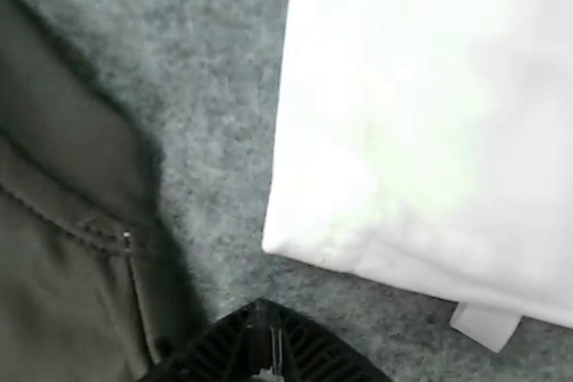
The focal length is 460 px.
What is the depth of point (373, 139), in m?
0.101
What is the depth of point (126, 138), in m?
0.099
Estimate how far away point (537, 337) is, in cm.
11.7
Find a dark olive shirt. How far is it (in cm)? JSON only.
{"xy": [48, 281], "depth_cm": 10.1}
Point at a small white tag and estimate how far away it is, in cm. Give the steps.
Location: (485, 326)
Edge pixels: (458, 304), (511, 335)
Size in pixels = sqrt((511 - 458)^2 + (335 - 304)^2) = 61 px
Physical size ≈ 1.6 cm
Depth = focal length * physical size / size in pixels = 460 * 1.6 / 61 = 12.1 cm
